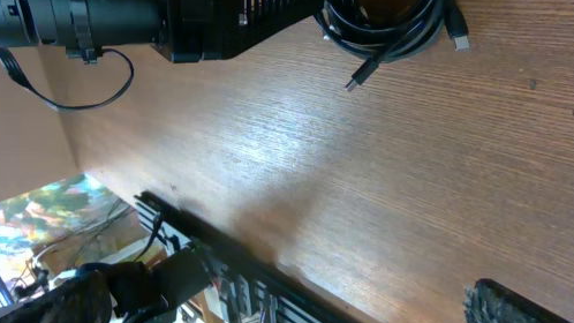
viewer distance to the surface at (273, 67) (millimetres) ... 327
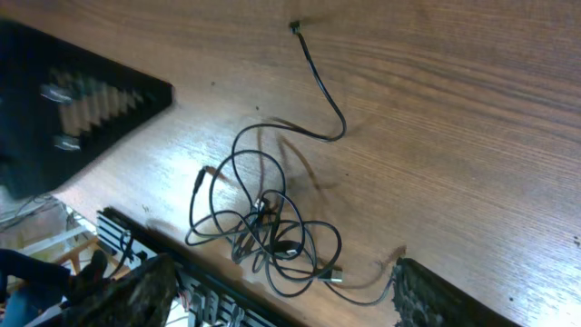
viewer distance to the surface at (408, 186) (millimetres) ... 285
